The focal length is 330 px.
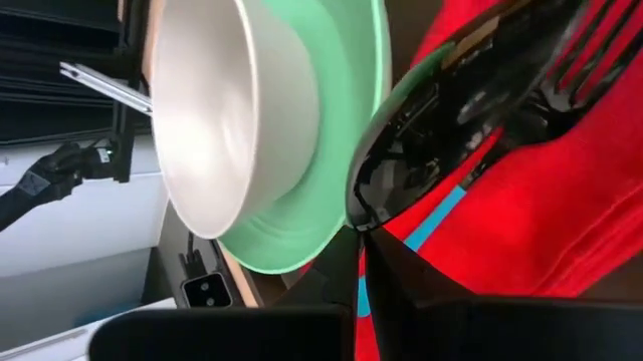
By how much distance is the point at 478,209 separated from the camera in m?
0.145

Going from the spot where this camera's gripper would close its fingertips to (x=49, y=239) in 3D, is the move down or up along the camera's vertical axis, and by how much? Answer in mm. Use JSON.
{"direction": "down", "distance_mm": 497}

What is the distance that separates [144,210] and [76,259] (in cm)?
75.7

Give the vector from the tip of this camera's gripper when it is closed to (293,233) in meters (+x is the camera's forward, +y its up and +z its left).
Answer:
(0.123, -0.019, 0.035)

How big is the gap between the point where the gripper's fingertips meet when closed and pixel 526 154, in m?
0.077

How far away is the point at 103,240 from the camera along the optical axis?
3.169 m

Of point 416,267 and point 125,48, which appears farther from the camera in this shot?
point 125,48

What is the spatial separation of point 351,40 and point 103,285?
429.0 cm

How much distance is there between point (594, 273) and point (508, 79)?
9.0cm

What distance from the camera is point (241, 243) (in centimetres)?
25.8

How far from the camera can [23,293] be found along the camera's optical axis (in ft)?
9.793

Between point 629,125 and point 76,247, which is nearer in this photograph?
point 629,125

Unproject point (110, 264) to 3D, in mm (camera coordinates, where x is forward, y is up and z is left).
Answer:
(3391, -878, 2290)

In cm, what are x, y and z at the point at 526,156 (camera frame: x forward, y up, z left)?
(12.9, 1.0, -7.9)

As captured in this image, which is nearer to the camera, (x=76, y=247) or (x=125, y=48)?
(x=125, y=48)

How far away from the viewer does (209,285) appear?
13.70 inches

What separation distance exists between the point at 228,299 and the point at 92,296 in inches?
162.33

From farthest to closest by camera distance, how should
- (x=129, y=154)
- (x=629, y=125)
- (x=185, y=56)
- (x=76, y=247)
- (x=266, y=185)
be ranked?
(x=76, y=247)
(x=129, y=154)
(x=185, y=56)
(x=266, y=185)
(x=629, y=125)

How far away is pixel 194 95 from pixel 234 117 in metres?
0.038

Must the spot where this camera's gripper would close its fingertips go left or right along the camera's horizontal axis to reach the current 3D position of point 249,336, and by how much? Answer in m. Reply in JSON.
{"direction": "left", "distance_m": 0.019}

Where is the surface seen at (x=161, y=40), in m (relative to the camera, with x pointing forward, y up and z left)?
(0.245, 0.107, 0.127)

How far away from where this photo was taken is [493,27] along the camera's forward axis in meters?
0.071

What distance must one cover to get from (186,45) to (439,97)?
240mm

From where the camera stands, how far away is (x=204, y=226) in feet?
0.728

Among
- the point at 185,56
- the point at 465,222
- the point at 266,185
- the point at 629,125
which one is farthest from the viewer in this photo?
the point at 185,56

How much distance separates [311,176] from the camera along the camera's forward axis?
221 millimetres

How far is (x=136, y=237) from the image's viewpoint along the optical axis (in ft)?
11.104
